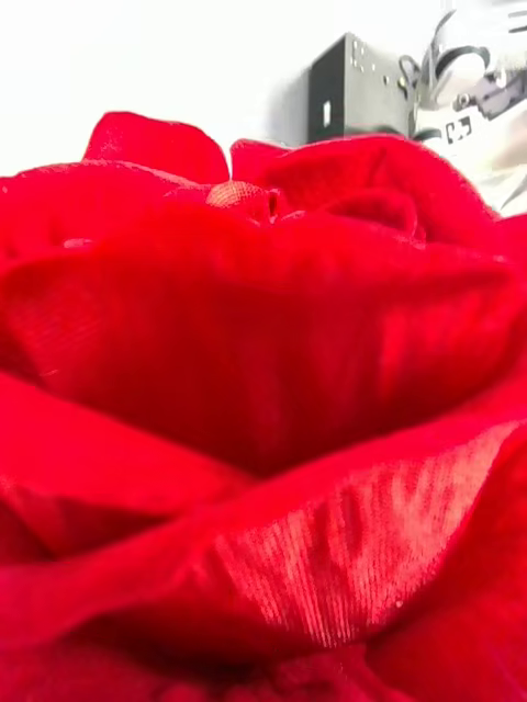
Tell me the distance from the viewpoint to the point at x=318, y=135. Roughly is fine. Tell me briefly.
Looks like 1.5 meters.
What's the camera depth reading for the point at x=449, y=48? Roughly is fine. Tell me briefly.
1.2 meters from the camera.
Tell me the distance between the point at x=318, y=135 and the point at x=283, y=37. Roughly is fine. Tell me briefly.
My estimate is 0.4 meters.
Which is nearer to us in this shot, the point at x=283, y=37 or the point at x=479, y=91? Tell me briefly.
The nearer one is the point at x=479, y=91.
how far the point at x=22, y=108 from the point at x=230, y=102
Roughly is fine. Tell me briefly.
It comes to 0.7 meters.
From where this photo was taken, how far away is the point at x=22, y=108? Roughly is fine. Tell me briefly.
Roughly 1.0 meters.
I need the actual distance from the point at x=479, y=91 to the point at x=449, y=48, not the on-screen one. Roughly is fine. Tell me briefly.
0.2 meters
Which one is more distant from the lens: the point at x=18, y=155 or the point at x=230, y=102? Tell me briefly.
The point at x=230, y=102, by depth.
